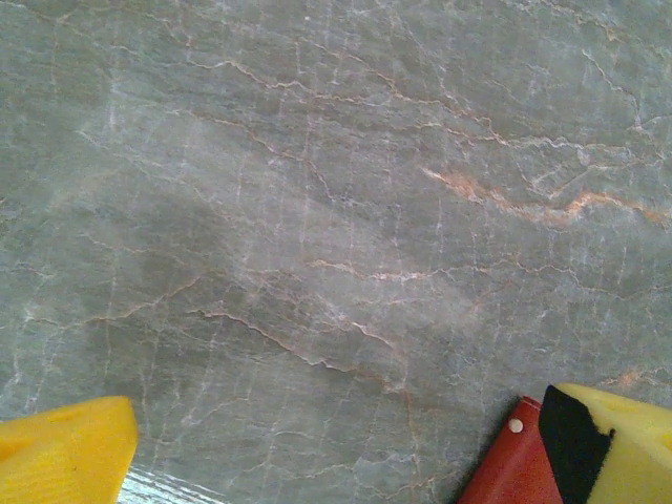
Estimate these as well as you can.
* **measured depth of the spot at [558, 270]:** 225 millimetres
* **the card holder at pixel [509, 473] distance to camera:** 204 millimetres
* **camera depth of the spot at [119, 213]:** 153 millimetres
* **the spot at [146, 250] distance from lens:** 156 millimetres
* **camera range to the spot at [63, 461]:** 72 millimetres
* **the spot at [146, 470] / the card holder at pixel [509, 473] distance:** 169 millimetres
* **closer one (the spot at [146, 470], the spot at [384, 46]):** the spot at [146, 470]
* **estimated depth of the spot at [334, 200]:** 180 millimetres
